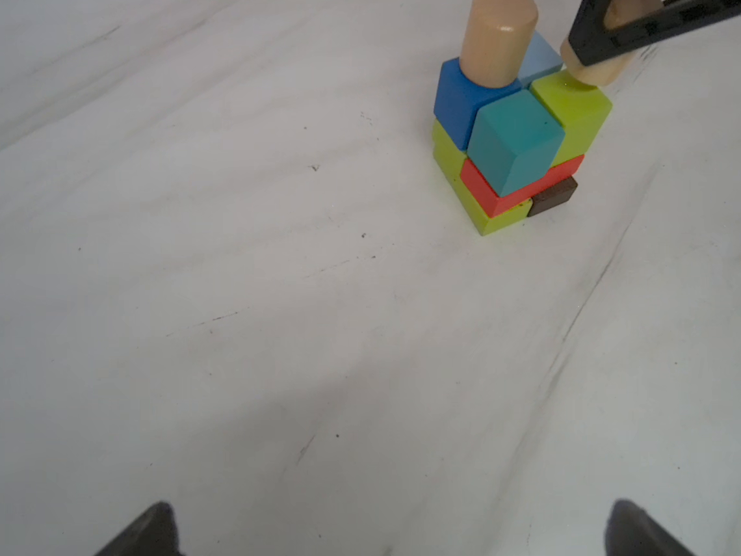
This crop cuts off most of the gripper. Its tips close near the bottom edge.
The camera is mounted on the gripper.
> Relative to my fingertips, how far to the side is the red block at x=493, y=204? Tell me briefly.
For the red block at x=493, y=204: 54 mm to the right.
> What's the left/right, up/down, in/out move that gets the jaws onto the teal block at x=519, y=134? Reply in plain English.
Roughly 60 mm to the right, 53 mm up and 144 mm forward.
> Does the direction the gripper faces take it within 30 mm of the dark blue cube at x=458, y=99?
No
> The tan cylinder at x=501, y=12 is the target. How far do I shift sideways and vertically to align? Tell me briefly.
49 mm to the right and 99 mm up, roughly.
> How should the TCP move vertically in its camera image, up or down, to point straight at the red block at x=493, y=204? Tell me briefly.
Up in the wrist-cam view.
> Robot self-check: advance 310 mm in gripper direction; still short of the red block at x=493, y=204?
No
> What forward advance puts the fingertips level with the tan cylinder at x=501, y=12? Tell me briefly.
Roughly 156 mm ahead of the tips.
> If we only count the gripper's forward direction, how far is the dark blue cube at x=458, y=99 from the fingertips? Tell me briefly.
Roughly 169 mm.
